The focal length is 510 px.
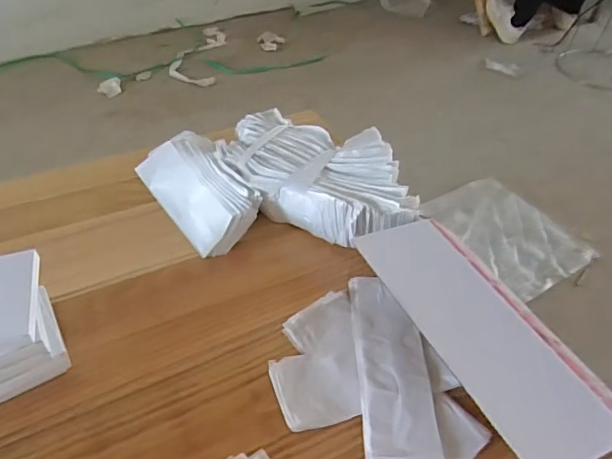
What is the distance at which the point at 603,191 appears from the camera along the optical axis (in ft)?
6.380

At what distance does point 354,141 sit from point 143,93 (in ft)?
4.842

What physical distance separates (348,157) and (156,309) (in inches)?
14.36

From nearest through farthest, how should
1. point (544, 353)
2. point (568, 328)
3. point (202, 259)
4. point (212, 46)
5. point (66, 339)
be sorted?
point (544, 353)
point (66, 339)
point (202, 259)
point (568, 328)
point (212, 46)

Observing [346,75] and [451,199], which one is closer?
[451,199]

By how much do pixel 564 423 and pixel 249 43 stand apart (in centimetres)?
218.8

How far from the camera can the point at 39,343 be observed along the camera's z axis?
522 mm

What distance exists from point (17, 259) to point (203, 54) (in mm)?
1956

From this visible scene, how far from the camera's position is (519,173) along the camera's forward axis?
7.416 feet

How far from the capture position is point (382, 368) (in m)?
0.625

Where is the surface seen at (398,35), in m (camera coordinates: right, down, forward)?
(0.421, -0.891, 2.358)

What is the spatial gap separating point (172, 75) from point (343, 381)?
1.764 m

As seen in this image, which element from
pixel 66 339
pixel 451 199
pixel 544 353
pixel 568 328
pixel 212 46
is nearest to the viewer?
pixel 544 353

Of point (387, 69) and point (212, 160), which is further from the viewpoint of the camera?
point (387, 69)

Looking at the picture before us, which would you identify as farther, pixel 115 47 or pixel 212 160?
pixel 115 47

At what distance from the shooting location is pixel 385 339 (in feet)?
2.152

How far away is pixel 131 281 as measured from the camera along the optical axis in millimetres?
695

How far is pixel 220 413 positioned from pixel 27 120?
88.69 inches

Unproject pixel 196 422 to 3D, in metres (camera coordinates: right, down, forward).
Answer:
(-0.125, 0.221, 0.572)

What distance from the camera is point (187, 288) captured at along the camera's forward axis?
2.279ft

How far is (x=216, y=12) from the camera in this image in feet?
8.446

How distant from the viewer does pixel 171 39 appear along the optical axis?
2426mm

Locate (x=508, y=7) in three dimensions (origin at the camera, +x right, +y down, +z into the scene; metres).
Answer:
(0.956, -1.055, 2.471)
